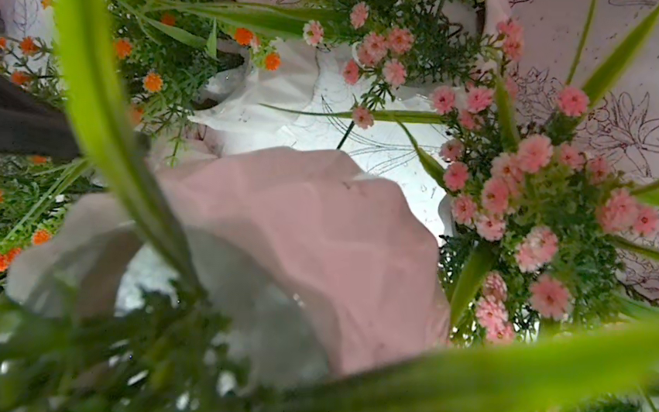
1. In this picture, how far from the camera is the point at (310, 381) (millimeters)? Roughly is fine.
~88 mm
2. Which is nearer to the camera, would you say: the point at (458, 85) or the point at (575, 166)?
The point at (575, 166)
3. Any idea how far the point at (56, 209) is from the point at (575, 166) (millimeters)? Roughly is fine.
~251 mm
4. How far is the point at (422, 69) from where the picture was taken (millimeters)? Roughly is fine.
~201 mm
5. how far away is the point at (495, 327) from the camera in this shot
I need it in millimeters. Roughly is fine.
~189 mm
